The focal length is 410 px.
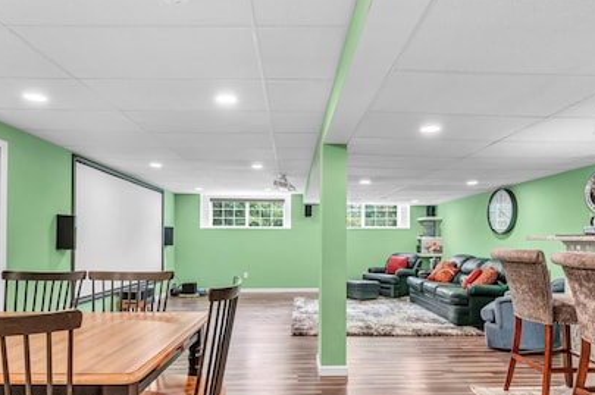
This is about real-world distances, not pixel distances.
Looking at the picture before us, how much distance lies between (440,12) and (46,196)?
4469mm

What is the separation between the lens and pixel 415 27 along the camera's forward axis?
1982 millimetres

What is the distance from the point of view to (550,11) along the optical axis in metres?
1.93

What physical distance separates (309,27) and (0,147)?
340 cm

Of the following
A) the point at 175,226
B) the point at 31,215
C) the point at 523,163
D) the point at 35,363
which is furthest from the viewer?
the point at 175,226

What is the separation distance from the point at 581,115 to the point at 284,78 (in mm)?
2451

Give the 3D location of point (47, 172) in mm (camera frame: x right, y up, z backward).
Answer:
(-2810, 261, -4685)

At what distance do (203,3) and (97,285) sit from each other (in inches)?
203

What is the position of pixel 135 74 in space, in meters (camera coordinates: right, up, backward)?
(-1.07, 0.80, -2.82)

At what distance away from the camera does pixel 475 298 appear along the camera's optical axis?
5.69 metres

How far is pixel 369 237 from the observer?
10.5 metres

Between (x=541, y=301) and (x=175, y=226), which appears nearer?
(x=541, y=301)

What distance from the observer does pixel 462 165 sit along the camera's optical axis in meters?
5.53

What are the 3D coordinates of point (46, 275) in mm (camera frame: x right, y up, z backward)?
(-1615, -510, -2611)

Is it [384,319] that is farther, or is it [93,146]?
[384,319]

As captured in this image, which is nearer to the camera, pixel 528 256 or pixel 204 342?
pixel 204 342

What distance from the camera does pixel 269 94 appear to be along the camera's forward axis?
3.16 meters

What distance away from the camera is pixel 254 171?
255 inches

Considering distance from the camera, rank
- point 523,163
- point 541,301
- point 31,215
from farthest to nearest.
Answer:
point 523,163 > point 31,215 > point 541,301

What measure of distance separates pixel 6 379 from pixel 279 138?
3.60 meters

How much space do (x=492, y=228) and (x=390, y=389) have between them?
5.54 meters

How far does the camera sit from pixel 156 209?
27.5 feet

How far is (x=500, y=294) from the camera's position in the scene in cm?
572
